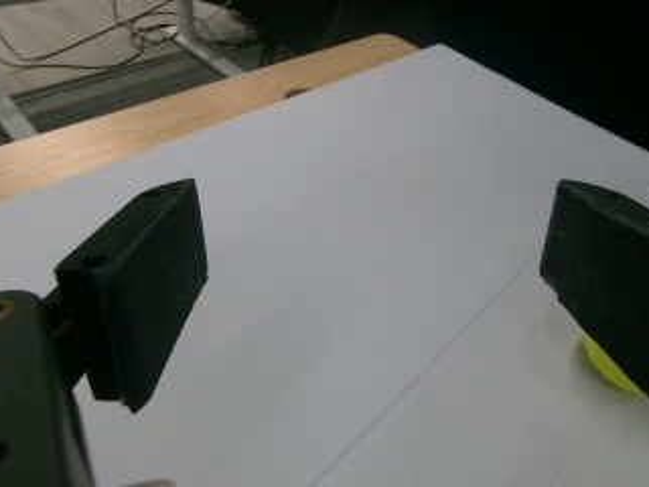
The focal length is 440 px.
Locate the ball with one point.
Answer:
(611, 368)

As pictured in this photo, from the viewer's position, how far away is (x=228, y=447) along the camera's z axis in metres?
0.237

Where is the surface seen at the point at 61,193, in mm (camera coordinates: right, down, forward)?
(-204, -39, 353)

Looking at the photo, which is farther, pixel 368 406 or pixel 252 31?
pixel 252 31

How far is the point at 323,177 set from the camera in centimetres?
39.6

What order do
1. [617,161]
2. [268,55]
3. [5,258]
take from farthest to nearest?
1. [268,55]
2. [617,161]
3. [5,258]

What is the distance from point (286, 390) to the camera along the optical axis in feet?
0.857

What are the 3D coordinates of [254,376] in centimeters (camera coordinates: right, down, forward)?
(-4.1, 8.0, 26.6)

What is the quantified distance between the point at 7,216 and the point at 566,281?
1.222ft

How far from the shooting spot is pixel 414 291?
1.058 feet

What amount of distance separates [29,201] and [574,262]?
0.376 m

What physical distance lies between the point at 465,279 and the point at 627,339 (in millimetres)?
265

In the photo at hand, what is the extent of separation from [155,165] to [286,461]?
0.270 metres

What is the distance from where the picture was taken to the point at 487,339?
0.988ft

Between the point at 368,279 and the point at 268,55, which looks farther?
the point at 268,55

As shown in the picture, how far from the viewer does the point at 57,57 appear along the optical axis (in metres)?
1.824

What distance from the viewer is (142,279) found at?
0.077 meters

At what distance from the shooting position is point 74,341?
7.1 cm
